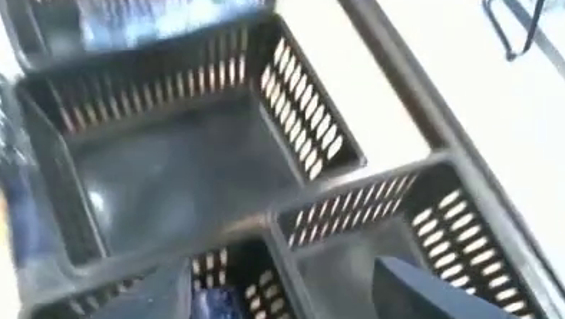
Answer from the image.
(1) Looking at this photo, is the surface at column 227, row 128 farther from the camera than the surface at column 261, row 302? Answer yes or no.
Solution: Yes.
(2) Checking: how far is the surface at column 169, row 276 from my camera right now? Measure in inches.
Solution: Close to 3.5 in.
(3) How far does the camera sit from the surface at column 81, row 94? Measure in inches.
Solution: Maybe 9.8 in.
(4) Along the viewing direction, how far away is the surface at column 88, row 222? Measure in inches.
Solution: About 9.4 in from the camera.
(5) Estimate how far from the lens the surface at column 151, row 153 is. Measure in inches.
Solution: Close to 10.8 in.
(6) Depth of the surface at column 187, row 75 from the viewer? Measure in inches.
Solution: Depth: 11.0 in.
